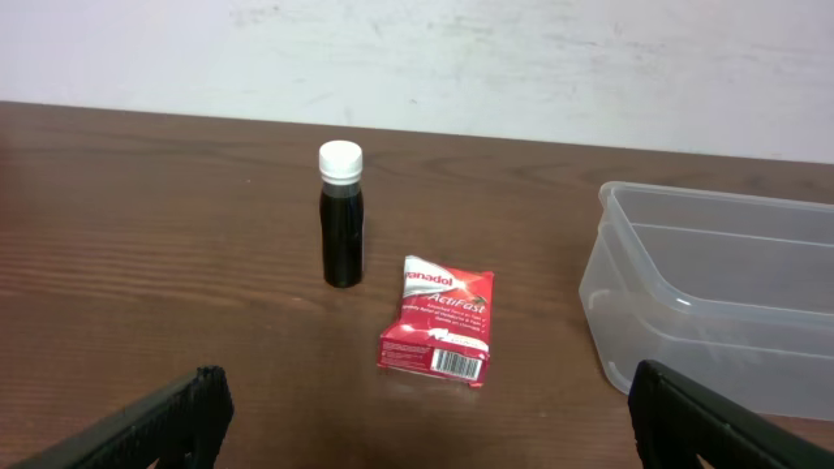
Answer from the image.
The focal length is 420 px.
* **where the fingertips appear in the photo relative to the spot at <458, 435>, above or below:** Above
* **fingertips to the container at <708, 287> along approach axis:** 24 centimeters
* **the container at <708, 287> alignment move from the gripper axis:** 26 centimeters to the right, 13 centimeters down
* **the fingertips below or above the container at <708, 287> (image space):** Below
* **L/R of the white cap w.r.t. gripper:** Left
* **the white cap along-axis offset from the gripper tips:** 22 centimeters
